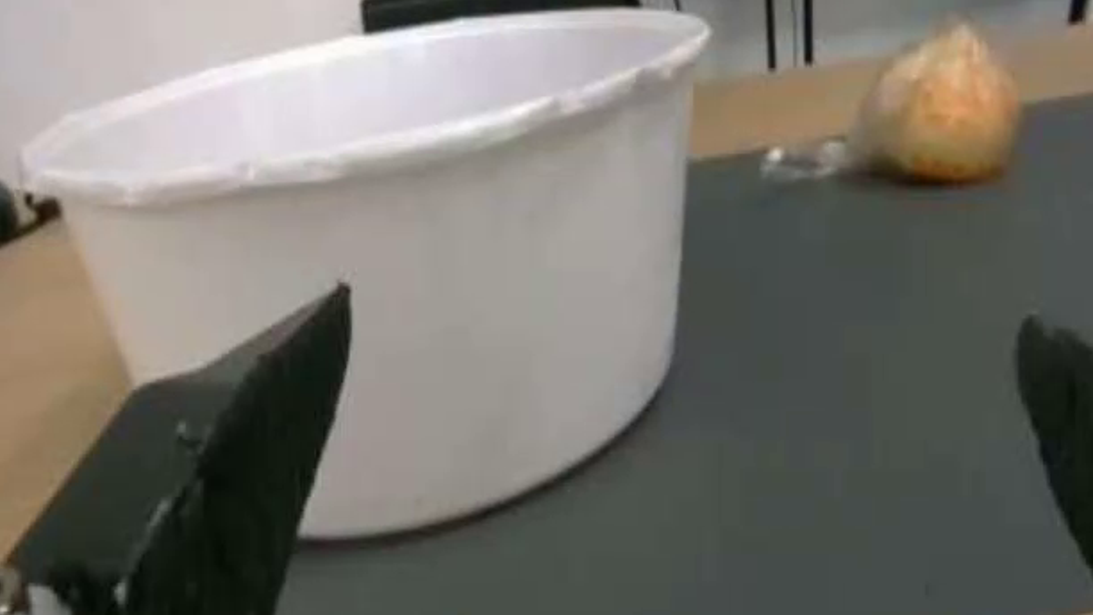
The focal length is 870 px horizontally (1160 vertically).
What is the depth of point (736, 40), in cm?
306.5
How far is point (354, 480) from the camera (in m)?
0.242
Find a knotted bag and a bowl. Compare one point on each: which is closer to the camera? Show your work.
Knotted bag: pixel (934, 109), depth ≈ 44.8 cm
Bowl: pixel (384, 235), depth ≈ 21.4 cm
Compare the depths: 21.4 < 44.8
Answer: bowl
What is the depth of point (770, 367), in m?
0.314
